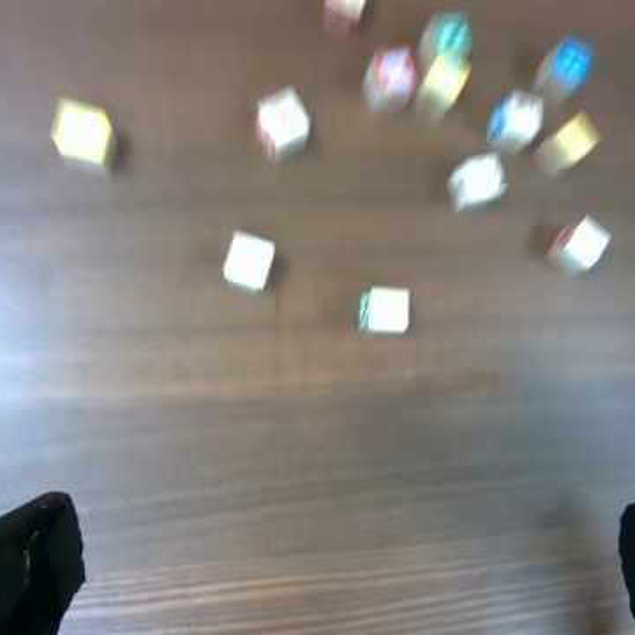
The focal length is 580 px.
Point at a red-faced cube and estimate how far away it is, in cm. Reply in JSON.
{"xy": [392, 76], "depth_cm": 45.5}
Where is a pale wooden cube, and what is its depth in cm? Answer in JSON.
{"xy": [83, 134], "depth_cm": 39.2}
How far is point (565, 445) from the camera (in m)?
0.498
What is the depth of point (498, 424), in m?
0.483
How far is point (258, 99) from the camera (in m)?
0.458
